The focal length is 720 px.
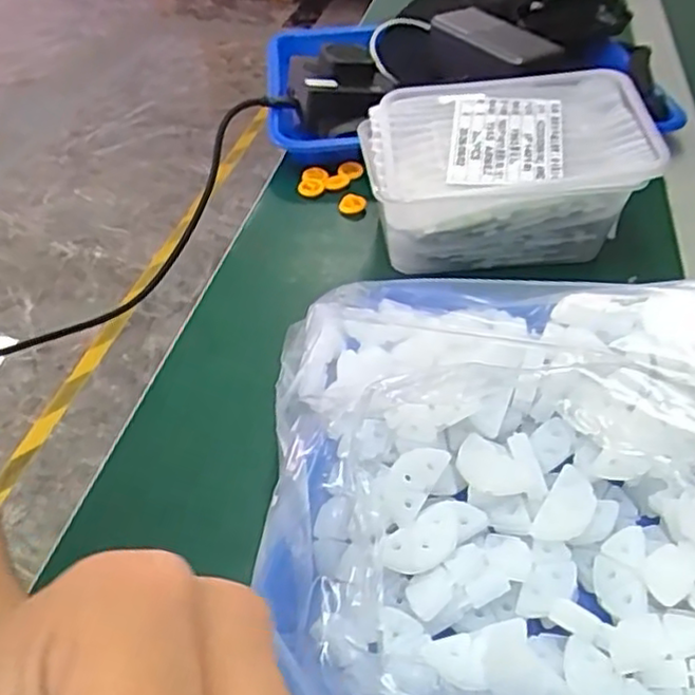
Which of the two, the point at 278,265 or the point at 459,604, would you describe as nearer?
the point at 459,604

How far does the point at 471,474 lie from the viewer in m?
0.32

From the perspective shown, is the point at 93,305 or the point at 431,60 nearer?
the point at 431,60

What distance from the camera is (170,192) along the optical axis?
1.76 metres

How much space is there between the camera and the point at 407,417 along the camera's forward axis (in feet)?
1.07

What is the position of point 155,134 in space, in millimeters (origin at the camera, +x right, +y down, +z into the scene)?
(-569, -631, 2139)

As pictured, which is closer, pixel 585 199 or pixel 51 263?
pixel 585 199

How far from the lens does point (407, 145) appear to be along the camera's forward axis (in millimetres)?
471

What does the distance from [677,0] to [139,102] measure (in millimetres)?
1650

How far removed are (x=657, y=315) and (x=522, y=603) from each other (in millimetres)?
147

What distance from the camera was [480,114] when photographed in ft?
1.58

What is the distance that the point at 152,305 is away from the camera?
4.937 feet

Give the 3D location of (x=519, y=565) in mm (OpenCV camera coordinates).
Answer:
(69, 87, 289)

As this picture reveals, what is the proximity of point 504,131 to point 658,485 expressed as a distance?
255 millimetres

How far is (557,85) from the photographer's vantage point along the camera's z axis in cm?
49.0

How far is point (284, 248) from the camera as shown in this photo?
506mm

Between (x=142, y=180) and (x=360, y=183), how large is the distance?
4.537ft

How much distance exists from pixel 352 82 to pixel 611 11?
0.946 ft

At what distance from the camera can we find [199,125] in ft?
6.71

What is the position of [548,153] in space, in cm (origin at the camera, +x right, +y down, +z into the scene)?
(12.5, -12.1, 44.9)

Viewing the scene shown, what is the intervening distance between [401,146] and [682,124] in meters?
0.24

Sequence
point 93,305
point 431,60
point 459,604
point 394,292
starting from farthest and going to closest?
point 93,305 → point 431,60 → point 394,292 → point 459,604

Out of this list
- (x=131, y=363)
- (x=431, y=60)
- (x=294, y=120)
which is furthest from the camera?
(x=131, y=363)
